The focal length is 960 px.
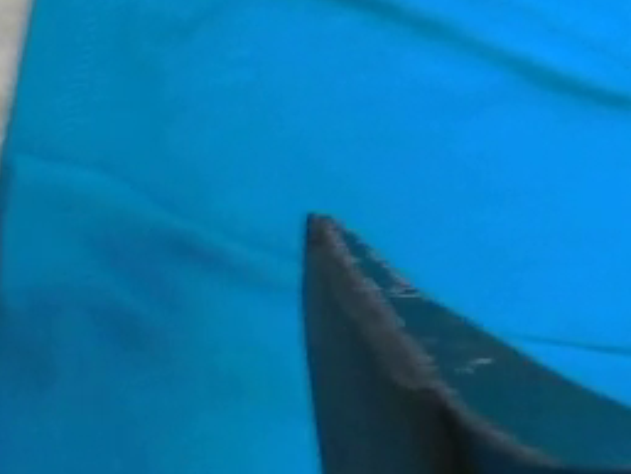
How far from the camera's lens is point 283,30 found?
24.3 centimetres

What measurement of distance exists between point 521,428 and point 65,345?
0.526 ft

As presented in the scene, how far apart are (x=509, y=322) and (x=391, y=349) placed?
20.9 centimetres

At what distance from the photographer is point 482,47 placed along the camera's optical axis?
0.28m

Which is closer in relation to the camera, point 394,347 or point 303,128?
point 394,347

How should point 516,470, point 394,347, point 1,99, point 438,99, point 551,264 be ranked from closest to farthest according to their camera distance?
point 516,470, point 394,347, point 1,99, point 438,99, point 551,264

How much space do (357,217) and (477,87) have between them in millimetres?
54

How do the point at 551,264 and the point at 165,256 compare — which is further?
the point at 551,264

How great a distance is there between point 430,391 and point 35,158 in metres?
0.15

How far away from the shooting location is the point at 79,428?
0.731 feet

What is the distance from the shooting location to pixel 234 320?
0.24 meters

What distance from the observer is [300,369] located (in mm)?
255

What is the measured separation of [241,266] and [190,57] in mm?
54

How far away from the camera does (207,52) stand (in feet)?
0.77

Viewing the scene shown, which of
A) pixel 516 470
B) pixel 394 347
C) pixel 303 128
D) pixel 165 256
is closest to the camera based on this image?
pixel 516 470

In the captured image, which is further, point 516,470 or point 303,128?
point 303,128

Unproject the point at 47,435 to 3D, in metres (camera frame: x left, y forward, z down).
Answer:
(0.061, 0.219, 0.045)

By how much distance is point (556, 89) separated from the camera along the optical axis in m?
0.30

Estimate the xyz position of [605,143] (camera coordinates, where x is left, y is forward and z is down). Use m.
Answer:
(-0.089, 0.311, -0.030)

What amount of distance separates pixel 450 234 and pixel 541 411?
203 mm

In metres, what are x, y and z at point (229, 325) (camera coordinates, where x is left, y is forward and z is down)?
(0.022, 0.242, 0.021)

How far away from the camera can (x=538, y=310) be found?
304mm

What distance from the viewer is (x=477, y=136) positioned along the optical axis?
283mm
